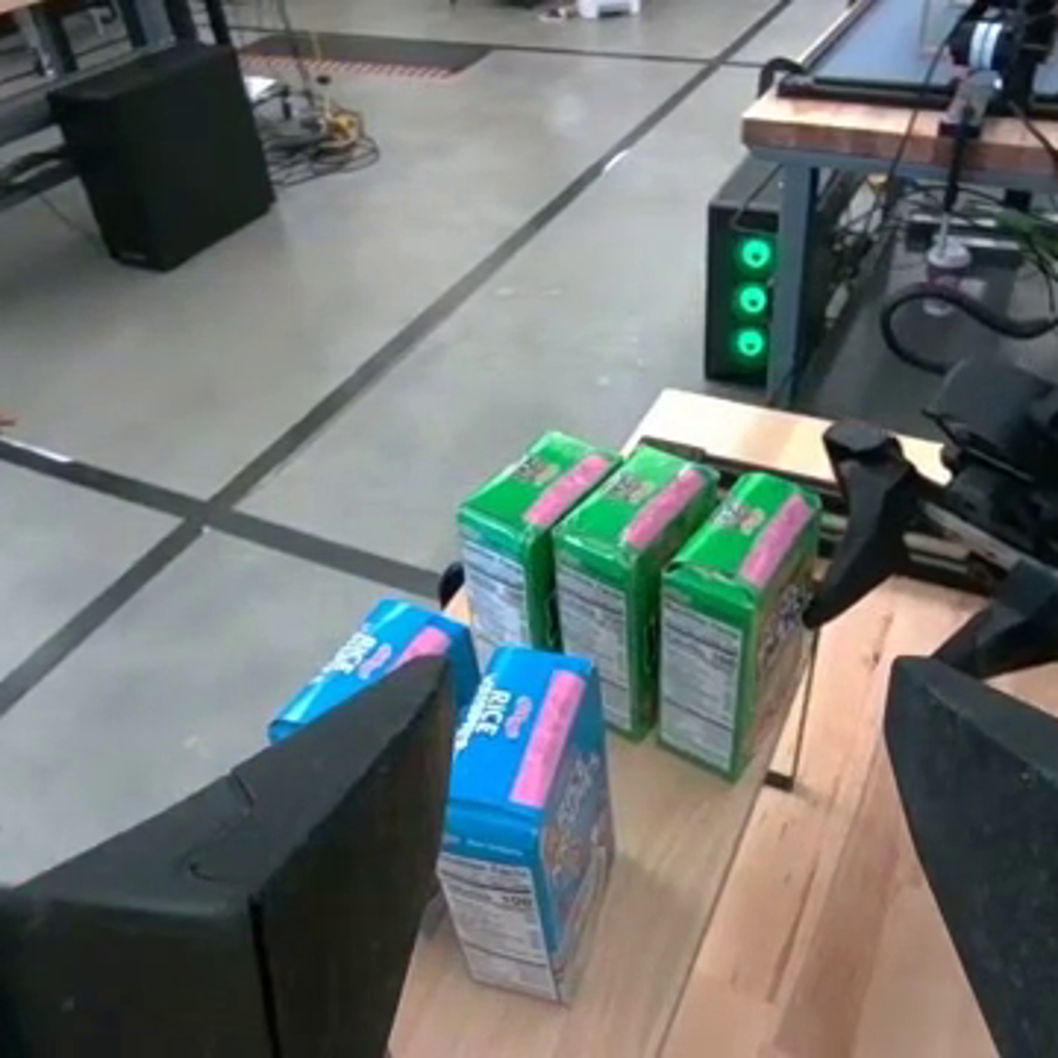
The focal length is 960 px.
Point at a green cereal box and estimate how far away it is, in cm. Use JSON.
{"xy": [739, 583], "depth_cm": 36.8}
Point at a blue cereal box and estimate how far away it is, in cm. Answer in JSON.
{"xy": [527, 847], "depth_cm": 29.8}
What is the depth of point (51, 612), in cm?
198.4
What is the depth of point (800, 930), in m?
0.54
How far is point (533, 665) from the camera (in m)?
0.34
